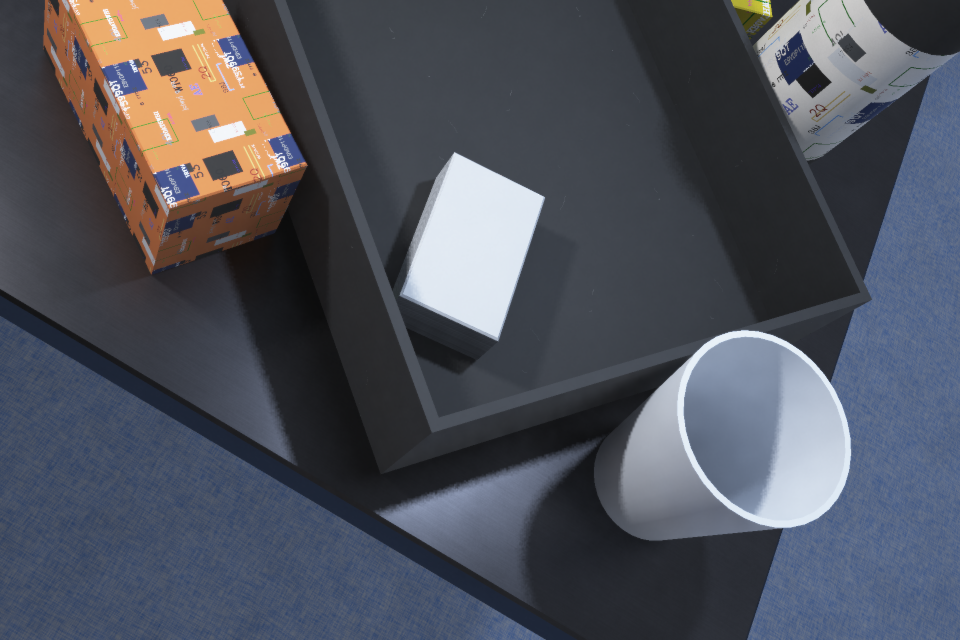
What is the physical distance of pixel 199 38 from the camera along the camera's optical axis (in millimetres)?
493

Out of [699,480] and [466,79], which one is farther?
[466,79]

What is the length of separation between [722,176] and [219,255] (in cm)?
29.6

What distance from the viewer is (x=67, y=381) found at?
122.9 centimetres

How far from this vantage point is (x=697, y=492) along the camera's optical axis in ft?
1.566

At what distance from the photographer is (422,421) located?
471 mm

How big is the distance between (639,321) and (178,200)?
26.5cm

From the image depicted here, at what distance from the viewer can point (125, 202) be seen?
1.691 ft

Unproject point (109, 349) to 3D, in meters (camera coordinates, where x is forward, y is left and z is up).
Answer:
(0.504, 0.167, -0.013)

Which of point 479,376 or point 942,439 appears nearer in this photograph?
point 479,376

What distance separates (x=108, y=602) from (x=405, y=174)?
76.8 centimetres

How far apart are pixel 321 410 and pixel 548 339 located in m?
0.129

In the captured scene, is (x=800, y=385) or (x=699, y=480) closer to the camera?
(x=699, y=480)

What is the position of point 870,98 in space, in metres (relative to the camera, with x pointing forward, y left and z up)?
(0.588, -0.206, 0.117)

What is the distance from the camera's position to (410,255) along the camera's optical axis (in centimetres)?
55.6

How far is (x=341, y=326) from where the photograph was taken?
53.1 cm

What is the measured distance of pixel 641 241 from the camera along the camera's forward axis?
24.88 inches

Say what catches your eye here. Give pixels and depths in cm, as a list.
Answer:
- cup [738, 440]: 56.2 cm
- block [466, 257]: 55.0 cm
